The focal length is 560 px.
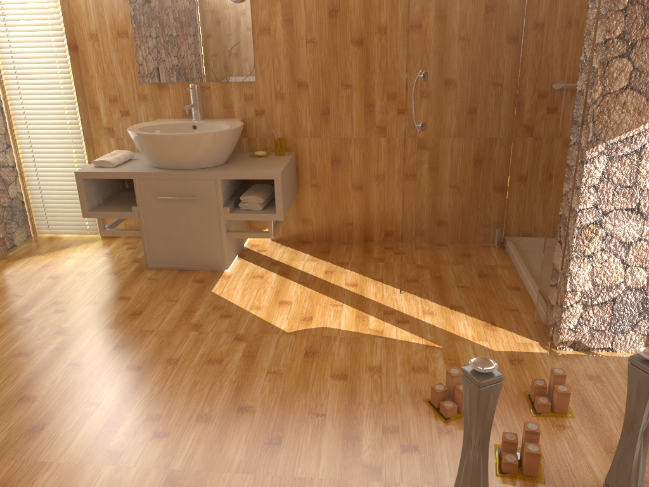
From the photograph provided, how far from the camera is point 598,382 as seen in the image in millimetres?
2124

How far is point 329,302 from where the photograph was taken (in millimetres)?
2786

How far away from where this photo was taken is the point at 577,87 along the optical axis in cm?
201

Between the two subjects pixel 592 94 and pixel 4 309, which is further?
pixel 4 309

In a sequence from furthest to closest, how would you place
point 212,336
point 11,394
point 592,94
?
point 212,336
point 11,394
point 592,94

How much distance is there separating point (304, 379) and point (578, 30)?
1635 mm

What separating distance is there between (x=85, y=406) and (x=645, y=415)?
5.96 feet

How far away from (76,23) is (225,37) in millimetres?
879

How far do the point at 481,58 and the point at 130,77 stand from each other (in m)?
2.00

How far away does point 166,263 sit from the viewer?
10.5 feet

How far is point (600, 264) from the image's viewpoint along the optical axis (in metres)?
2.15

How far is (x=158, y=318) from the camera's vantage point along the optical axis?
266cm

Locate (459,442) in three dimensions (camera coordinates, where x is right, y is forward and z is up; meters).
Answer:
(0.44, 1.83, -0.65)

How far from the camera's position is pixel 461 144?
284 cm

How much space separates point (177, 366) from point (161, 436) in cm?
42

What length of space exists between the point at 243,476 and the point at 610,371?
146cm

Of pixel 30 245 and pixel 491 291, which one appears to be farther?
pixel 30 245

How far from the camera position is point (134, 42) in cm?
325

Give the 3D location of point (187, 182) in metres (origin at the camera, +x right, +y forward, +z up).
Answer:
(-0.73, 3.00, 0.32)

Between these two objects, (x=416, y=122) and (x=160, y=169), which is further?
(x=160, y=169)

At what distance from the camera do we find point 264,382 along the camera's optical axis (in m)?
2.17

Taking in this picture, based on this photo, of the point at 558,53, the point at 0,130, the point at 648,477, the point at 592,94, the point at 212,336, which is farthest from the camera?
the point at 0,130

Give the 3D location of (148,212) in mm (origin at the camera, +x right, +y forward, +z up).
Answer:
(-966, 3086, 169)
